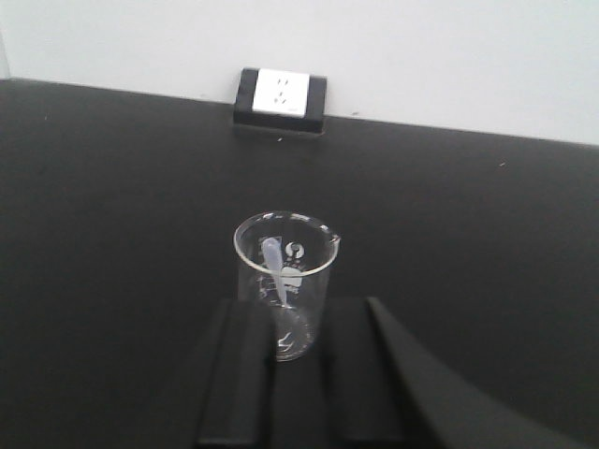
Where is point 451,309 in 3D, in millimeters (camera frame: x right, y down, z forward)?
(142, 93, 433)

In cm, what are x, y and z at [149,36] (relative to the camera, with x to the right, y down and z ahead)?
(-25.1, -29.2, 78.1)

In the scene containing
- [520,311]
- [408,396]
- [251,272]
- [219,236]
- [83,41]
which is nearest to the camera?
[408,396]

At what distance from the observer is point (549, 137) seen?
81.7cm

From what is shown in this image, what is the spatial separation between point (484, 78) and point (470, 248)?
1.252 ft

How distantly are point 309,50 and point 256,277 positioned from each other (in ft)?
1.805

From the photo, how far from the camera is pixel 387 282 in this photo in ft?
1.499

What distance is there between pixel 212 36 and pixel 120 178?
32.4cm

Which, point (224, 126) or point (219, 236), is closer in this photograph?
point (219, 236)

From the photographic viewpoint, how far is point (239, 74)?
31.67 inches

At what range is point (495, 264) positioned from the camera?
49.9cm

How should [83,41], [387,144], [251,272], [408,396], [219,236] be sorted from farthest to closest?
1. [83,41]
2. [387,144]
3. [219,236]
4. [251,272]
5. [408,396]

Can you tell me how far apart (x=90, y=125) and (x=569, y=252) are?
0.668m

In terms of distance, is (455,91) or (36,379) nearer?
(36,379)

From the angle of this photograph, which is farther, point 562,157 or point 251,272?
point 562,157

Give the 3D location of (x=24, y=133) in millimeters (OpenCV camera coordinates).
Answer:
(-388, -108, 660)

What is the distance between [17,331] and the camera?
1.211 ft

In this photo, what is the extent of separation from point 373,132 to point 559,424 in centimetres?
53.2

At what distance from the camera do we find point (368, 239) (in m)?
0.517

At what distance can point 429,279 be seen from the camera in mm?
468

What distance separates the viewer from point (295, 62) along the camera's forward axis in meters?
0.783

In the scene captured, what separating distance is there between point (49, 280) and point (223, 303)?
0.159 meters

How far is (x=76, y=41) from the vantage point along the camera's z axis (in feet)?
2.613
